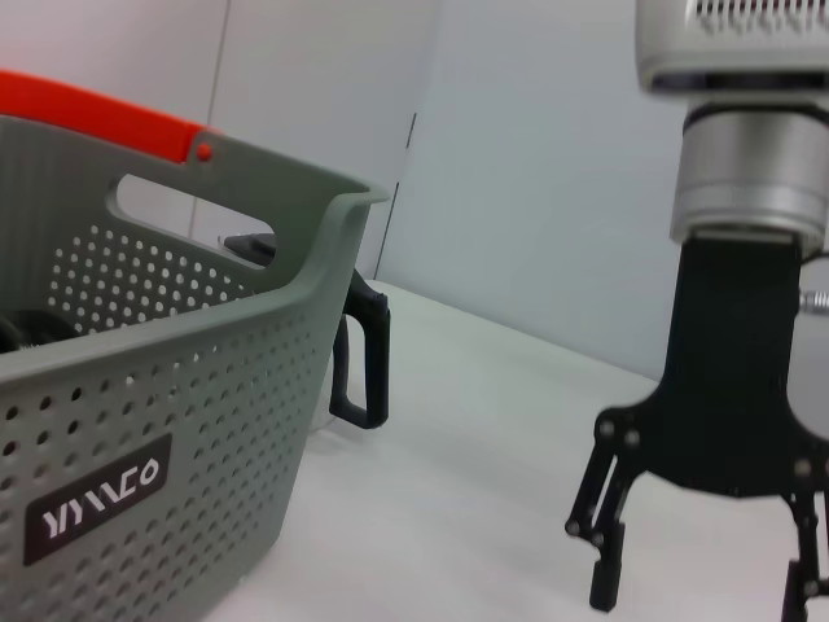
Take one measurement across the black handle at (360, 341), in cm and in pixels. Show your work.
Actual size ≈ 10.4 cm
Edges: (358, 426), (362, 277)
Size in the image = √((362 - 358)² + (426 - 277)²) = 149 px
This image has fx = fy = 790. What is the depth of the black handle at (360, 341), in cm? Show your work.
Distance = focal length · actual size / size in the image = 790 · 10.4 / 149 = 55.1 cm
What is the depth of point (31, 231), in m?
0.462
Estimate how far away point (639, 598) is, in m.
0.461
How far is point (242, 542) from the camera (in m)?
0.354
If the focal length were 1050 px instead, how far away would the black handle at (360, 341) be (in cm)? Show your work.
Distance = focal length · actual size / size in the image = 1050 · 10.4 / 149 = 73.3 cm
